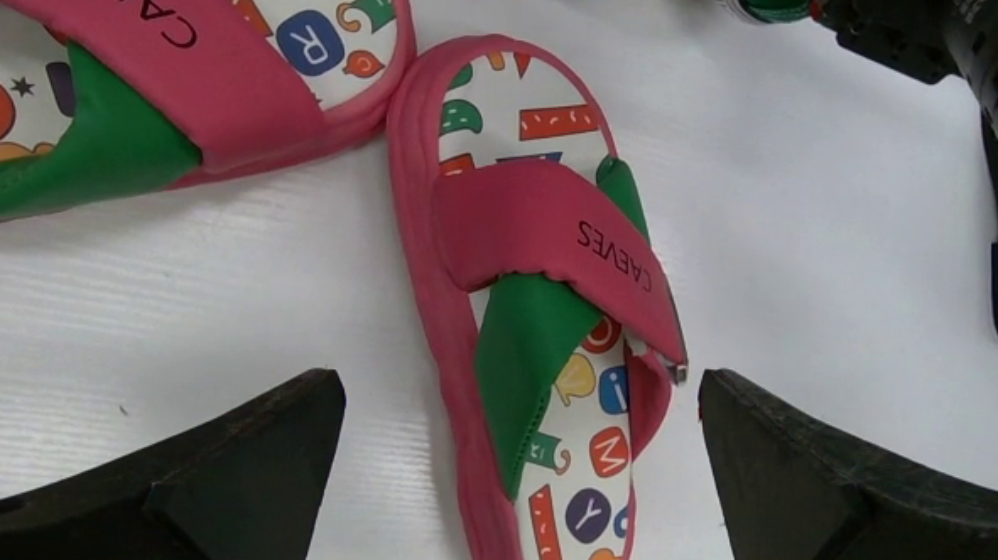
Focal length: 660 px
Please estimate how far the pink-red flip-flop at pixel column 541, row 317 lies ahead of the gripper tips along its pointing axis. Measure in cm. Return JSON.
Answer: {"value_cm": 5.6}
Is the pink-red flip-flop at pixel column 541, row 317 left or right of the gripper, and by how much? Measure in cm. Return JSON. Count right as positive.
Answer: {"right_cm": 0.5}
